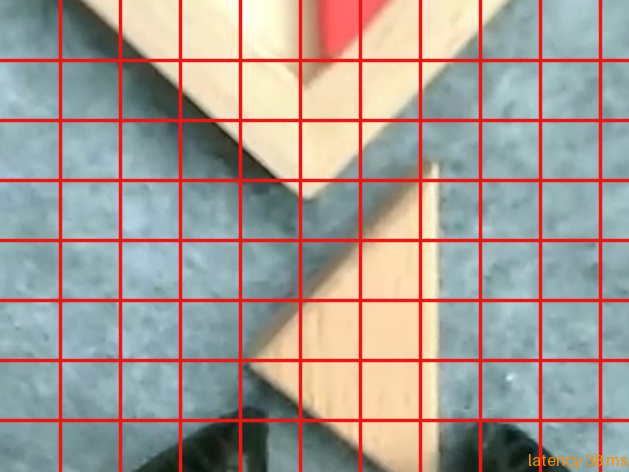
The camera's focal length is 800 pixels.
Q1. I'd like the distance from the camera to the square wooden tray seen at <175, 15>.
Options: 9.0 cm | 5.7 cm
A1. 9.0 cm

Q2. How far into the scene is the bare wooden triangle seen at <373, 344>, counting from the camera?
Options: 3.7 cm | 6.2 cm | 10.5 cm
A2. 10.5 cm

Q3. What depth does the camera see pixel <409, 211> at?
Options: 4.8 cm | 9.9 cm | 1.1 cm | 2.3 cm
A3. 9.9 cm

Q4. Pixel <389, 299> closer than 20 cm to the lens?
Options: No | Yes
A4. Yes

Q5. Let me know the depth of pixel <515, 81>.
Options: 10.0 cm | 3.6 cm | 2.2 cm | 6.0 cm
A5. 10.0 cm

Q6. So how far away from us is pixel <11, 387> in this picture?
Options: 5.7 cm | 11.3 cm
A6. 11.3 cm

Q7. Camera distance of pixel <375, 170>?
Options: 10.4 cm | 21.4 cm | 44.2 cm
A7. 10.4 cm

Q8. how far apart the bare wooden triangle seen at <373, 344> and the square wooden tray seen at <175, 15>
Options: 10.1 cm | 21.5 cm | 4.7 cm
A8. 4.7 cm

